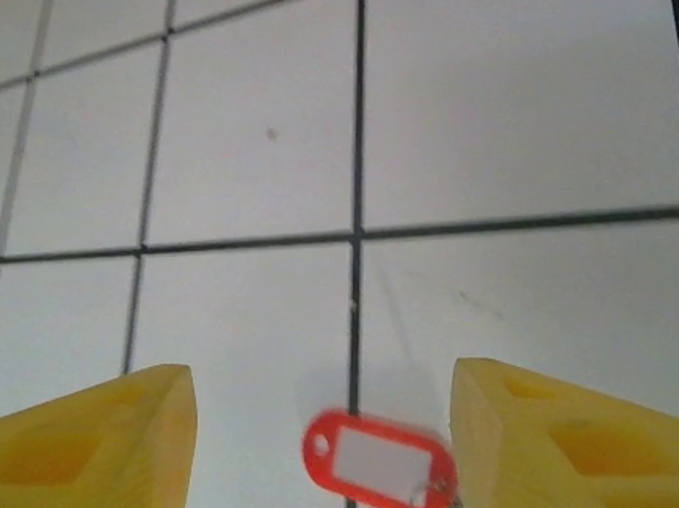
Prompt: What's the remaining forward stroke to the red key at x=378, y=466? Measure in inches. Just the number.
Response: 2.1

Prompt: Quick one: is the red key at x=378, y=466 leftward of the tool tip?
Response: No.

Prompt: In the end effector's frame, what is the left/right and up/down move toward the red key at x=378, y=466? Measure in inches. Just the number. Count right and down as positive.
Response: [0.7, 3.3]

